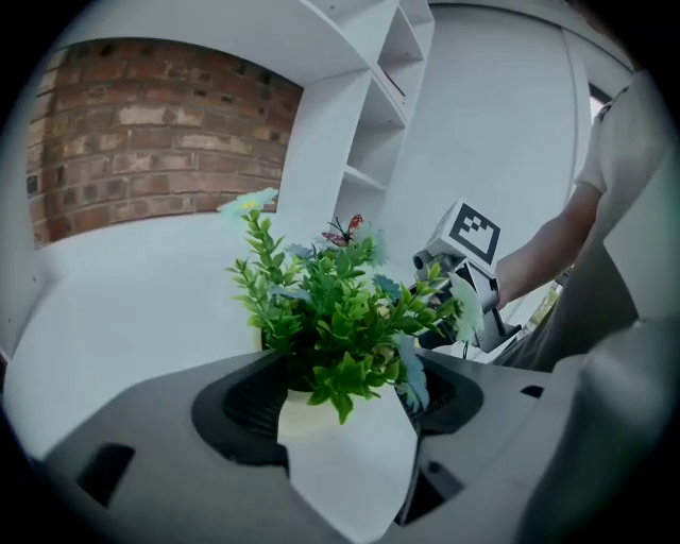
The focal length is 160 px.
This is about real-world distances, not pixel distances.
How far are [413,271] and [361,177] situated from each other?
0.373m

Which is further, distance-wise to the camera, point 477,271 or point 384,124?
point 384,124

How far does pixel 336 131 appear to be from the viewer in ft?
1.014

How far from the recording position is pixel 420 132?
42.6cm

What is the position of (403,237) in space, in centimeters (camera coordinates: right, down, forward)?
(22.6, -12.1, 55.7)

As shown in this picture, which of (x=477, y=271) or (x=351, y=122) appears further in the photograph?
(x=351, y=122)

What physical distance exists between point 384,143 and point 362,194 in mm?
211

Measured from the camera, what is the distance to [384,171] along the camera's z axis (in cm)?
52.2

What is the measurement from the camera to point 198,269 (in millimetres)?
273

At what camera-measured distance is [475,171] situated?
373 mm

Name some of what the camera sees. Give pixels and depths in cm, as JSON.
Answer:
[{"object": "small cream flower pot", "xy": [302, 418], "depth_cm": 12.2}]

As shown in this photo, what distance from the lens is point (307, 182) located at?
1.295 feet

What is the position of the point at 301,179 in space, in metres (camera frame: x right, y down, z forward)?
(-0.112, -0.257, 0.406)

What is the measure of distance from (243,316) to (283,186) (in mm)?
415

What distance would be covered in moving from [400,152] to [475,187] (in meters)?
0.281

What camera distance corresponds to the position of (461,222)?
0.435ft

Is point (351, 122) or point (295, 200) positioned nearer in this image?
point (351, 122)

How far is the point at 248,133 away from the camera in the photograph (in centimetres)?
35.6
